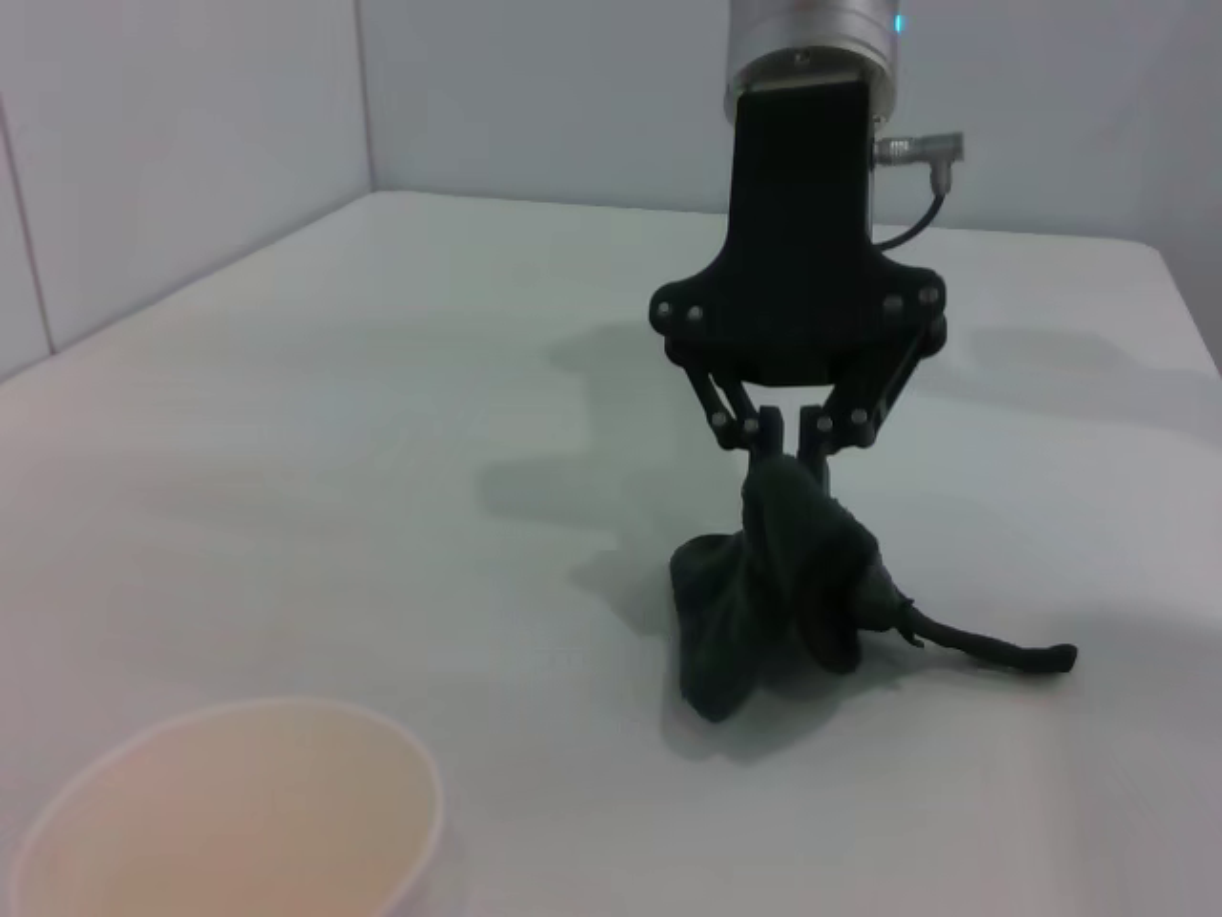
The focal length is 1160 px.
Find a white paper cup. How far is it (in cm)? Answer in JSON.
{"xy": [264, 807], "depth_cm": 23.7}
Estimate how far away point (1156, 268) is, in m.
0.768
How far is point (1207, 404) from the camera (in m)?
0.574
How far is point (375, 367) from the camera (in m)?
0.609
